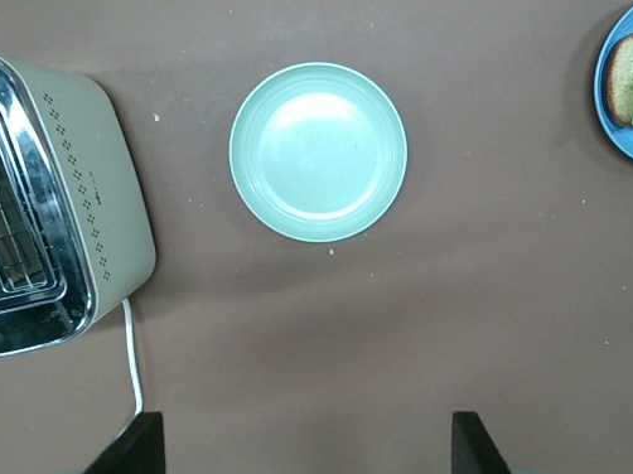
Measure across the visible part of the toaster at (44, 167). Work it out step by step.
Actual size ≈ 24.2 cm
Opposite edges: (44, 68), (44, 346)
Apparent size = 346 - 68 = 278 px
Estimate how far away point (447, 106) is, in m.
0.566
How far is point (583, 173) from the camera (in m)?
0.589
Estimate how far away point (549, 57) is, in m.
0.560
